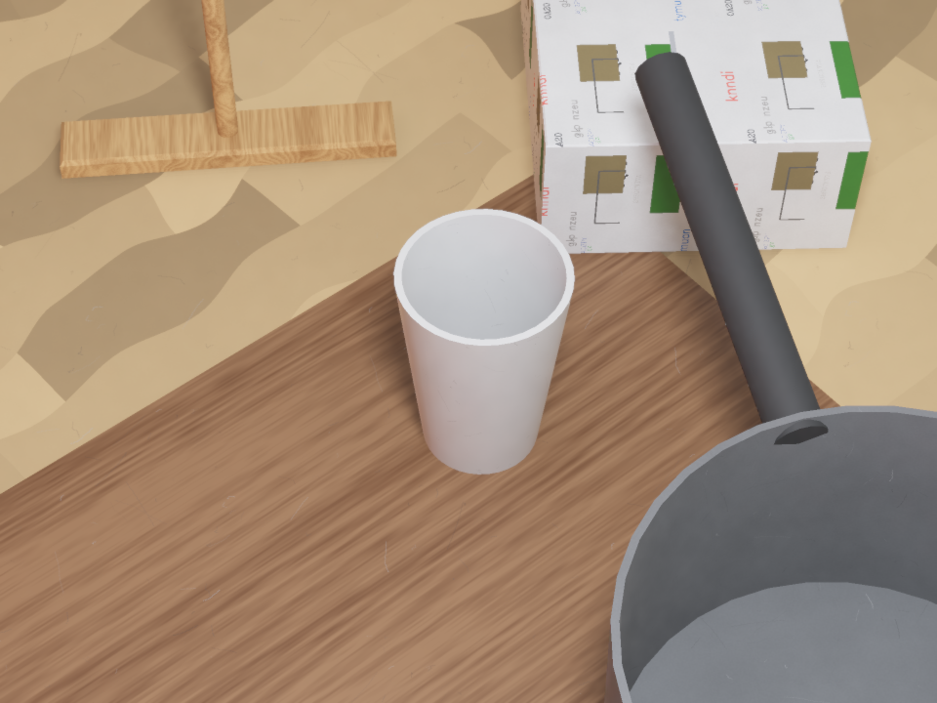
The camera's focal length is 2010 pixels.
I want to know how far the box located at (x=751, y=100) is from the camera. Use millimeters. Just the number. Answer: 897
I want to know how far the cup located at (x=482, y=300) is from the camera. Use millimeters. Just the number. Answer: 847
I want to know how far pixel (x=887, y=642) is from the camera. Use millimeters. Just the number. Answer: 801
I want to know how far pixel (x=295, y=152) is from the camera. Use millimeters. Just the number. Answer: 962
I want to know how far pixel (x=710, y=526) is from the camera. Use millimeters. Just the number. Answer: 758
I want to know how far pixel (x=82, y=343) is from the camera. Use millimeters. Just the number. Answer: 899
